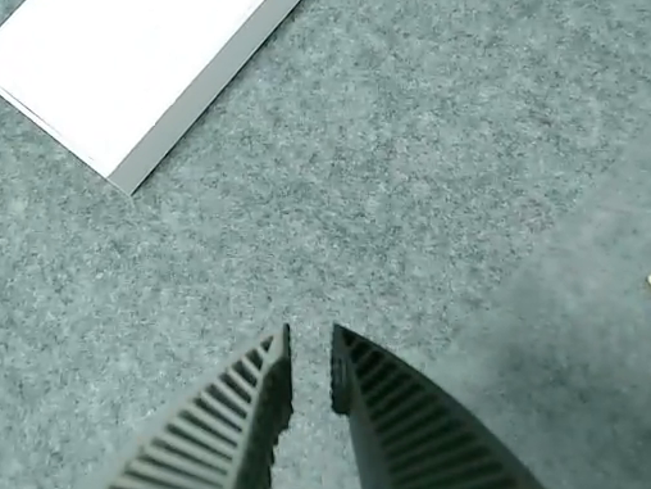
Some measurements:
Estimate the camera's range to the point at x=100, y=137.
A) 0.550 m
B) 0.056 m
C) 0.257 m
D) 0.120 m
C
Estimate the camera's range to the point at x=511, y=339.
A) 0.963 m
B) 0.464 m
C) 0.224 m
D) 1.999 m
C
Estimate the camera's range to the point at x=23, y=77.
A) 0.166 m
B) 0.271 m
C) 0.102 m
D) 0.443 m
B
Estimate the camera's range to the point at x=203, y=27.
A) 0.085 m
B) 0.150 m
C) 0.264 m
C
